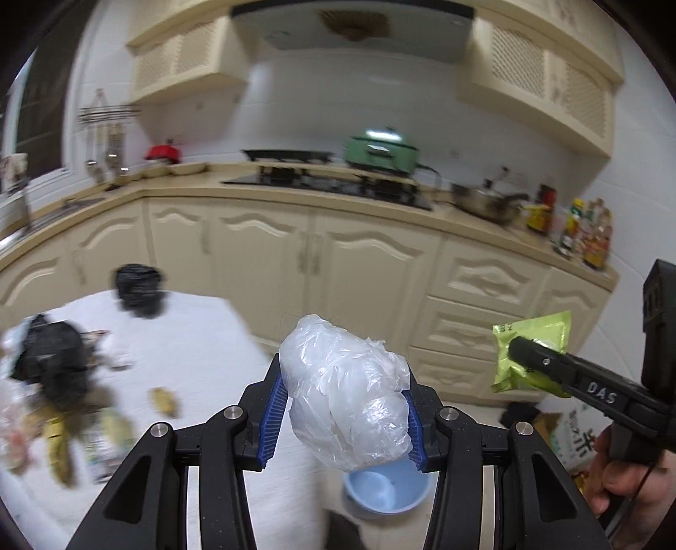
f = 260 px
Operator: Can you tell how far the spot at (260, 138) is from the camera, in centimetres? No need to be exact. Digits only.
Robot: 129
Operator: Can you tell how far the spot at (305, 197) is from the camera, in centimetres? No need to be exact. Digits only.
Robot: 86
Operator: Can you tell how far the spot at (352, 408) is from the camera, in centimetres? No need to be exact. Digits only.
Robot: 9
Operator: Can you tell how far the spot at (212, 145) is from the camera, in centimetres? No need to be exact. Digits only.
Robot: 134
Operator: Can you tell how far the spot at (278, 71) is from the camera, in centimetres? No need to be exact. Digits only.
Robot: 106
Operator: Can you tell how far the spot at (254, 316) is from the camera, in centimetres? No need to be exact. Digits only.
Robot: 119
